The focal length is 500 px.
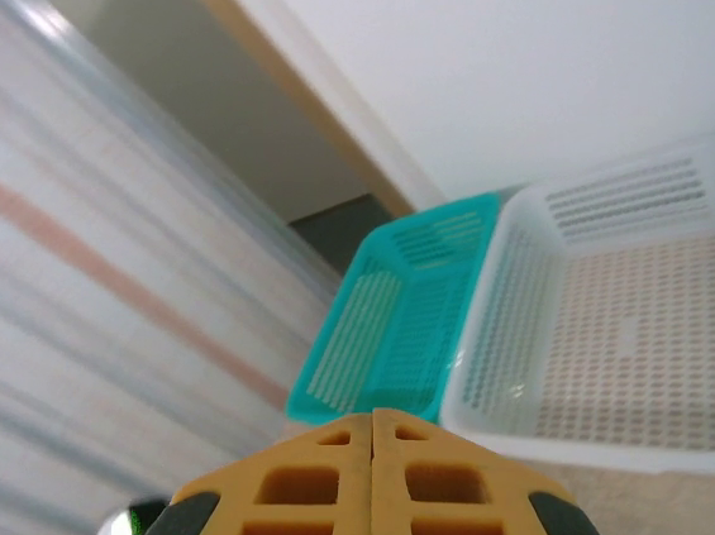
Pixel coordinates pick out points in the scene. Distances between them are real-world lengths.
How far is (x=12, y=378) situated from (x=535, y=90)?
2.523ft

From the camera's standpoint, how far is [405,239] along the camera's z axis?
82.3 cm

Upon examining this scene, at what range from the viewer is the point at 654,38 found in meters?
0.508

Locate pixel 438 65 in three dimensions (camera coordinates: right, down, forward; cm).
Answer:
(10.6, -26.6, 64.3)

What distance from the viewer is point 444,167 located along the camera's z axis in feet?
2.586

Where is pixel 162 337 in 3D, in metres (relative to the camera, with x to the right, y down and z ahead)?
(-0.310, 0.111, 0.804)

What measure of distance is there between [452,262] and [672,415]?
0.405 metres

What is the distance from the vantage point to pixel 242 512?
6.2 cm

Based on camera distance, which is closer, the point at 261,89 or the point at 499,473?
the point at 499,473

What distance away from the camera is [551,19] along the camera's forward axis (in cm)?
53.6

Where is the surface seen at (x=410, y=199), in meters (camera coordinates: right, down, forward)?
(0.094, -0.121, 0.876)

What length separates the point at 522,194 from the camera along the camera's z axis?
0.639 metres

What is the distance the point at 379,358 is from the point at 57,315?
18.28 inches

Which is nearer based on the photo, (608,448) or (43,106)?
(608,448)

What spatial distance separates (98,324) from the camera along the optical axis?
74.1cm

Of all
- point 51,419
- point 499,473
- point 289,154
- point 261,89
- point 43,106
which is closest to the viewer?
point 499,473

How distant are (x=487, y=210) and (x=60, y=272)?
613mm

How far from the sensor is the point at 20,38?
722mm

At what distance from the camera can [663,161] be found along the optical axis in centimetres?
52.5

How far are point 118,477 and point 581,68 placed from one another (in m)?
0.823

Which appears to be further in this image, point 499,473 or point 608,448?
point 608,448

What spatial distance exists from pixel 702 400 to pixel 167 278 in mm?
736

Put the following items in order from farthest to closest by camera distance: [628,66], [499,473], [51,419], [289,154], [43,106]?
[289,154], [43,106], [51,419], [628,66], [499,473]
